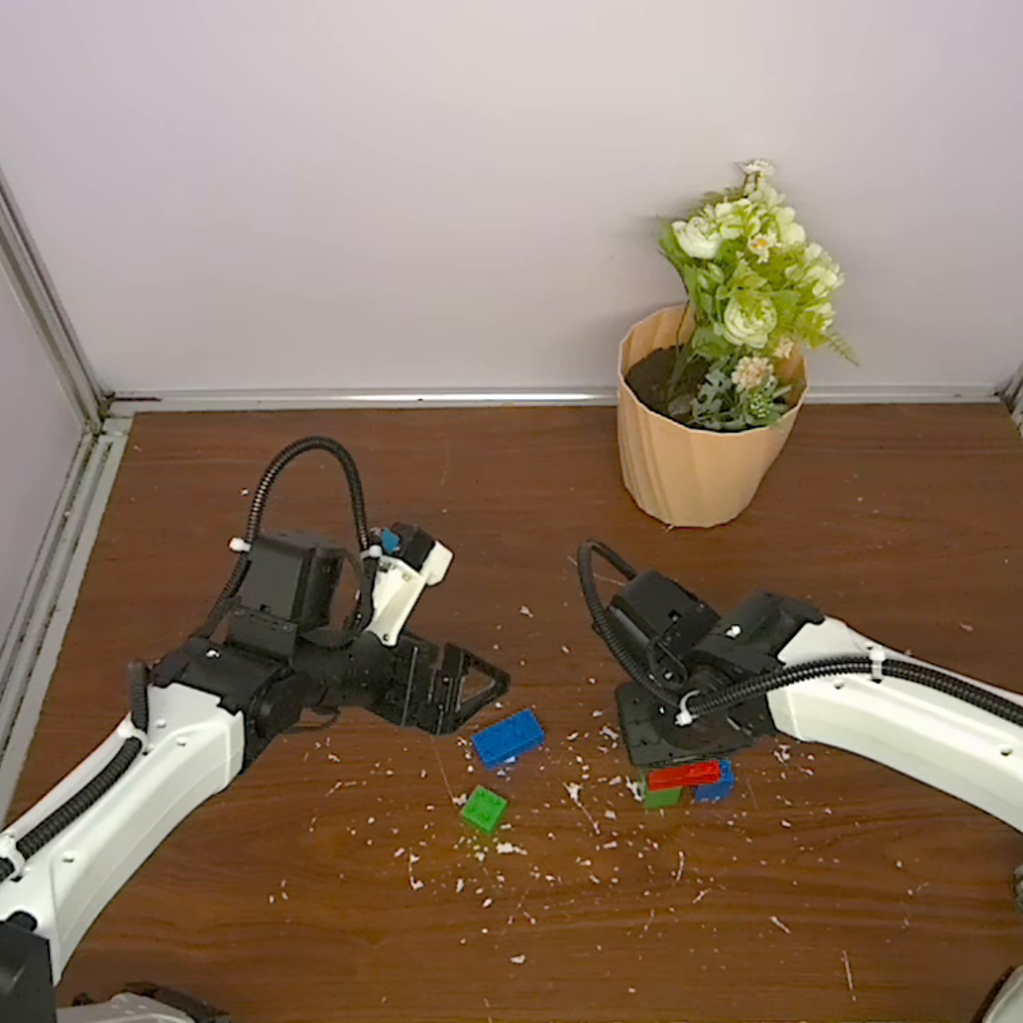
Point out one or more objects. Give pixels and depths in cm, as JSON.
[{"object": "green lego brick", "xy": [484, 809], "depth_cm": 88.4}, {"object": "beige ribbed flower pot", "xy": [682, 475], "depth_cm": 100.3}]
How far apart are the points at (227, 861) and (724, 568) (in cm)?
58.9
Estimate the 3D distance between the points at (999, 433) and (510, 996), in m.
0.921
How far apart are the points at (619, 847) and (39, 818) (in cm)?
54.0
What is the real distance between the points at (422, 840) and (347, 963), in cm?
11.7
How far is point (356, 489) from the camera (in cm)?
73.3
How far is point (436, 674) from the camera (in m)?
0.728
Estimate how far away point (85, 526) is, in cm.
115.1
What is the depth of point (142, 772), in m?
0.528
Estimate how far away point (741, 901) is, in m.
0.848
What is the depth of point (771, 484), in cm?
110.0
